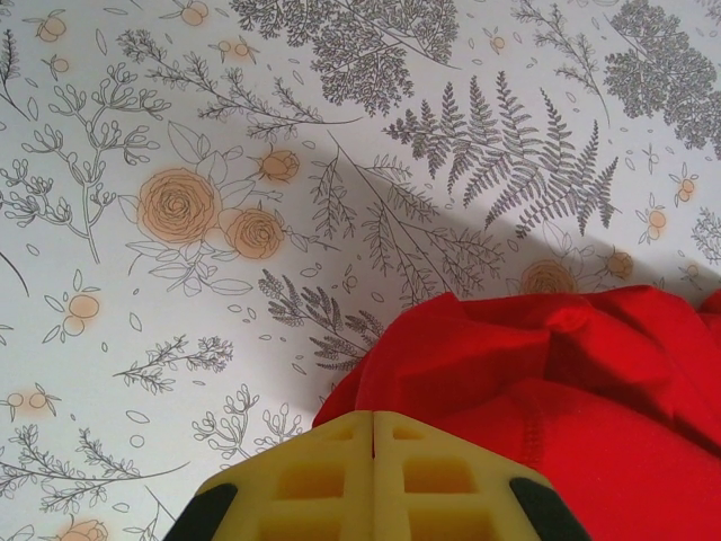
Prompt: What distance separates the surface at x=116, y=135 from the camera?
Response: About 22.0 cm.

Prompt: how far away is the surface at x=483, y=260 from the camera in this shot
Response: Close to 25.9 cm.

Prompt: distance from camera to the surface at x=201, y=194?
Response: Estimated at 22.6 cm.

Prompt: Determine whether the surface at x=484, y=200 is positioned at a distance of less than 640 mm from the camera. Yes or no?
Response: Yes.

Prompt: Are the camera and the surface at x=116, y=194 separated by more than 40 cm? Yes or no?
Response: No.

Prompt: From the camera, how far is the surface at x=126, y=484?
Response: The surface at x=126, y=484 sits about 20.6 cm away.

